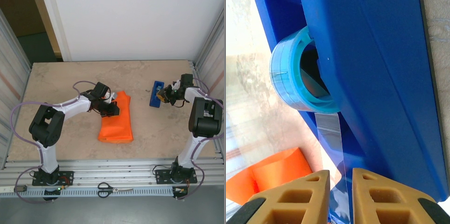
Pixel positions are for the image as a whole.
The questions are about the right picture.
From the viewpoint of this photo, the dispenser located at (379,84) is 0.077 metres away.
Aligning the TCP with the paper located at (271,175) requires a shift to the left.
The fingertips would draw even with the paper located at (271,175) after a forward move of 0.102 metres.
